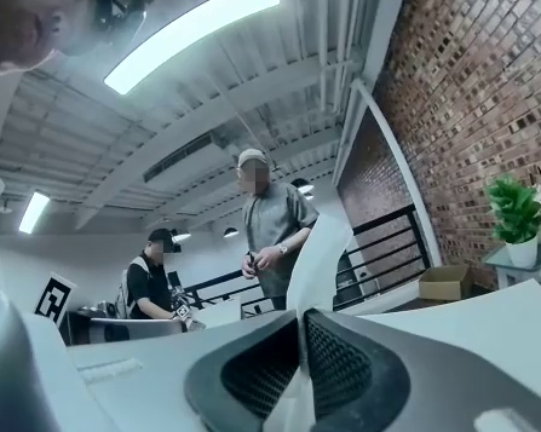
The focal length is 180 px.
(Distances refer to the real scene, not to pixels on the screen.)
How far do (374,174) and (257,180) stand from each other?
2.295m

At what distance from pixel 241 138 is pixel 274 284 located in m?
2.180

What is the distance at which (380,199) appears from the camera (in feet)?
8.594

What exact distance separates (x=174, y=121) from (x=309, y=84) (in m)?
1.636

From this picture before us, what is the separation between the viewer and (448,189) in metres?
1.044

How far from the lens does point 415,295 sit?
4.387ft

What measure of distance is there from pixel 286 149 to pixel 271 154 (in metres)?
0.300

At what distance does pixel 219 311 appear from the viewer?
1335 mm

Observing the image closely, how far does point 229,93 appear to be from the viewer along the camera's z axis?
1813 mm

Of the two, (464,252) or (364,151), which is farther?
(364,151)

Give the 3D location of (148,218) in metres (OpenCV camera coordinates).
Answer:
(-3.013, 0.059, 4.236)

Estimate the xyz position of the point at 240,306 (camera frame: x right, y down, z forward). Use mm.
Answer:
(-243, 677, 1308)

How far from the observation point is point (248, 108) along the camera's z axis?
182.8 cm

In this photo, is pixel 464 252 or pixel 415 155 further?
pixel 415 155

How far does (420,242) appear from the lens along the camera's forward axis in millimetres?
1491

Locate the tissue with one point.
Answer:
[320, 255]

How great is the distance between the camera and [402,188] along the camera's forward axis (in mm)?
1828

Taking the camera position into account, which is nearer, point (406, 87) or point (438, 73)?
point (438, 73)
